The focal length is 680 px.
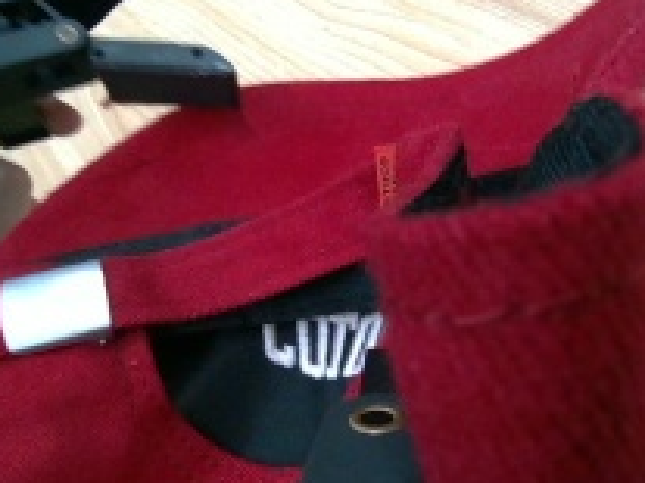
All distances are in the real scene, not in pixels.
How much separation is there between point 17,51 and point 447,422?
17.9cm

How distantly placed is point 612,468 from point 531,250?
0.019m

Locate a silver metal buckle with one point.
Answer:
[54, 303]

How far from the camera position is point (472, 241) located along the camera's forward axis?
0.136ft

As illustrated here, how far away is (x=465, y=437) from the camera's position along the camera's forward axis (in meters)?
0.048

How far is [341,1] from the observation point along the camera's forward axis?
1.176 ft

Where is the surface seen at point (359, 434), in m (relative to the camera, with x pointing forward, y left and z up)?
(0.076, -0.004, -0.022)

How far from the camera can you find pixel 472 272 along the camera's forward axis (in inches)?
1.67

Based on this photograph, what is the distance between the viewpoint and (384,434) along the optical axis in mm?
76

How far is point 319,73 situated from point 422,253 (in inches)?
12.01

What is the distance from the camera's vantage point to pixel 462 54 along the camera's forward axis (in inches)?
11.61

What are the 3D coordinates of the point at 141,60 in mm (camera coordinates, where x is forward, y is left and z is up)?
(183, 44, 45)

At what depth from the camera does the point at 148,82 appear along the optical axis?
18.6 cm

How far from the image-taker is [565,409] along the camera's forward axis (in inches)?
1.73

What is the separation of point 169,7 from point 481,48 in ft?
0.749
